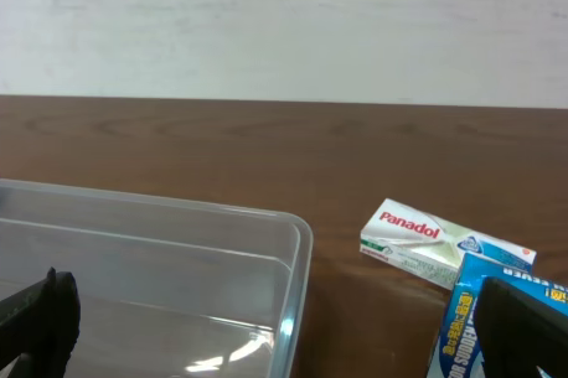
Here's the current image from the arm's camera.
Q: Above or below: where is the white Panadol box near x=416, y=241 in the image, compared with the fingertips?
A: above
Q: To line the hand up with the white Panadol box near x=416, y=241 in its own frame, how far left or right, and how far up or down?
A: right: 0.109 m, down: 0.117 m
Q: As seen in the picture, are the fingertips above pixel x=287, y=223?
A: no
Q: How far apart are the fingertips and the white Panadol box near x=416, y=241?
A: 0.248 m
